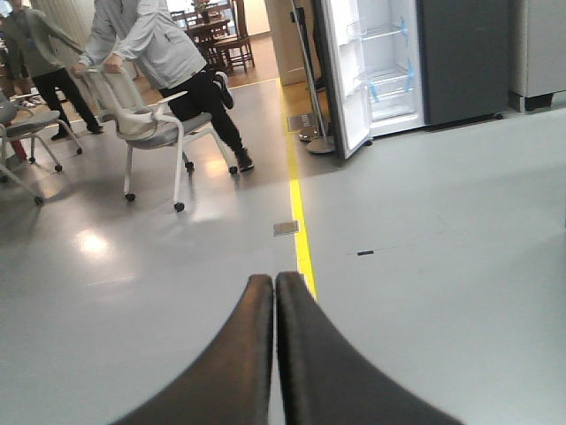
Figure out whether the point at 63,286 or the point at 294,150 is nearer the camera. the point at 63,286
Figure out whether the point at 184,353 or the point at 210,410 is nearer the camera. the point at 210,410
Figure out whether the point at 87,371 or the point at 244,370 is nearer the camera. the point at 244,370
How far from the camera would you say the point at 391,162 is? around 2.45m
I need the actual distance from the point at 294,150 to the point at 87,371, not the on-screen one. around 1.91m
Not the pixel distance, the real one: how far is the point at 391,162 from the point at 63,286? around 1.78m
